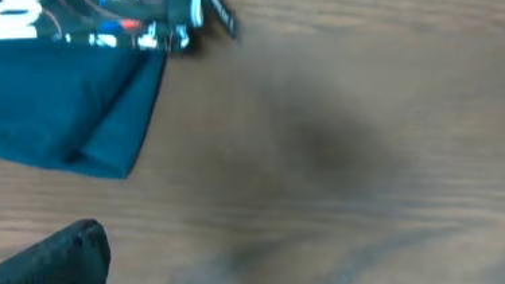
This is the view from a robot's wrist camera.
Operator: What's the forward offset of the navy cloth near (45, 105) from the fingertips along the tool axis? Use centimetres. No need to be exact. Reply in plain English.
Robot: The fingertips would draw even with the navy cloth near (45, 105) after a forward move of 18 centimetres.
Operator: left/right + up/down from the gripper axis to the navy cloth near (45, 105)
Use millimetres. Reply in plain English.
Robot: The sideways and vertical offset from the gripper's axis to the navy cloth near (45, 105) is 175 millimetres to the left and 62 millimetres down.
